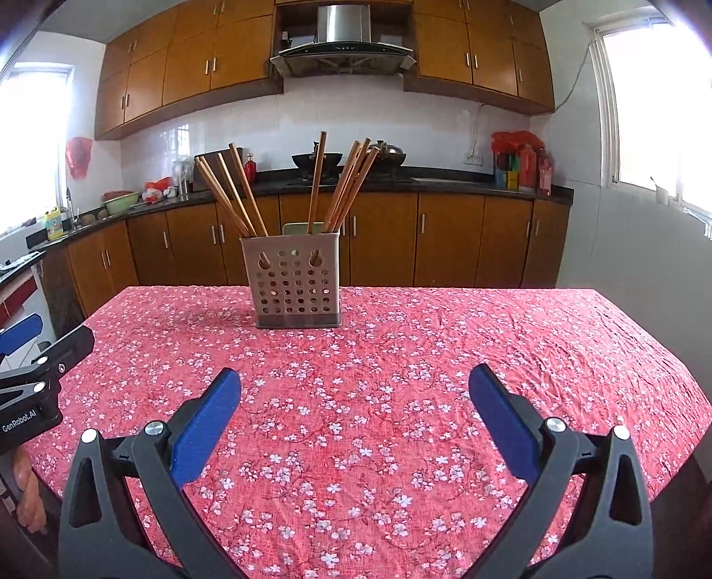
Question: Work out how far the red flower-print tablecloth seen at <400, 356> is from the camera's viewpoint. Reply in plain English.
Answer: 346 mm.

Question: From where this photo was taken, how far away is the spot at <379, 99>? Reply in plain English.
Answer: I'd estimate 1660 mm.

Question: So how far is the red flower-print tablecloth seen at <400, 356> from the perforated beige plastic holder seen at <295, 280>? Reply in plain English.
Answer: Just about 174 mm.

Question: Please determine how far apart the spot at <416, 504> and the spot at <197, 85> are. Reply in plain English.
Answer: About 2131 mm, straight-line.

